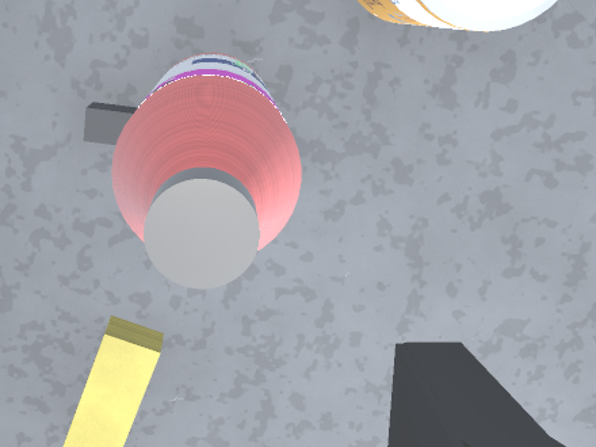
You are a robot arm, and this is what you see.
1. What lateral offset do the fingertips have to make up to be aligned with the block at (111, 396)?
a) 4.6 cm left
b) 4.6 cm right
a) 4.6 cm left
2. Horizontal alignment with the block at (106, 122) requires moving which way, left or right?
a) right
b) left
b) left
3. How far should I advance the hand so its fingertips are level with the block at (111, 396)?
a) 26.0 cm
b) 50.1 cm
a) 26.0 cm
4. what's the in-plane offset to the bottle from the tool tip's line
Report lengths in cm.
1.0 cm right / 1.0 cm up
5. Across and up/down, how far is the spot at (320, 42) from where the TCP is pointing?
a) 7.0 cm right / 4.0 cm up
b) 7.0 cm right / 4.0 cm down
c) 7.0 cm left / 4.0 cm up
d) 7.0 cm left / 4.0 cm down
a) 7.0 cm right / 4.0 cm up
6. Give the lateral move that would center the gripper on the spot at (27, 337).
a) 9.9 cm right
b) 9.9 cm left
b) 9.9 cm left
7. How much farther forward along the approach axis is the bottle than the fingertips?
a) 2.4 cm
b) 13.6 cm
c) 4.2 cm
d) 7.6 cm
d) 7.6 cm
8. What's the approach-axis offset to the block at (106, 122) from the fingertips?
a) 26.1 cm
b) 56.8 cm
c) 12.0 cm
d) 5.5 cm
a) 26.1 cm
